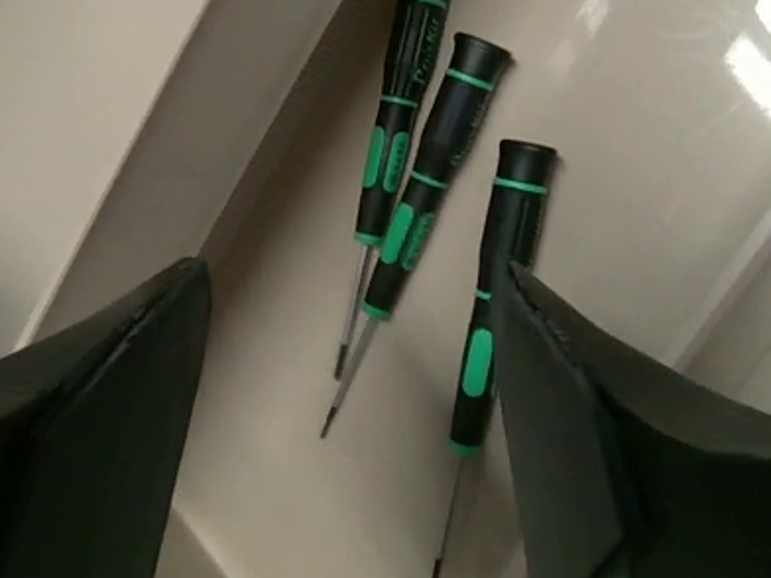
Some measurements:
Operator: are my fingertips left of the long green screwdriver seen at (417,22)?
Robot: Yep
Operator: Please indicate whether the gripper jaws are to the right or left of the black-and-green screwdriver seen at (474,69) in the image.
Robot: Left
